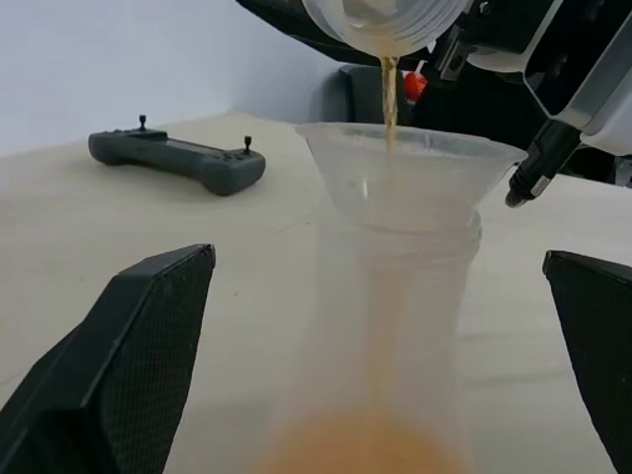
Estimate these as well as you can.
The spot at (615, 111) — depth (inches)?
5.4 inches.
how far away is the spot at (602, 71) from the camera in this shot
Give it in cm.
13.8 centimeters.
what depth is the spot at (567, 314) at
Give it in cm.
9.1 centimeters.
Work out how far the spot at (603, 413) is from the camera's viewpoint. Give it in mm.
77 millimeters.
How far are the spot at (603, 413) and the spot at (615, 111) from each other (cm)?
9.7 centimeters.
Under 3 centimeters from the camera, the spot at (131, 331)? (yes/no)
No.
